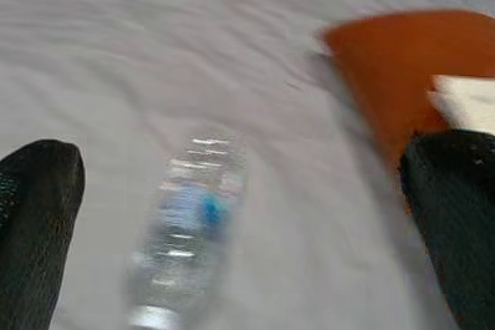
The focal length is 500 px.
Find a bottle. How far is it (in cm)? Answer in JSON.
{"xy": [184, 233], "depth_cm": 42.7}
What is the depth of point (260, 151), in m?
0.517
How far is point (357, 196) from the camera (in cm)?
47.7
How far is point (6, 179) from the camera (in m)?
0.076
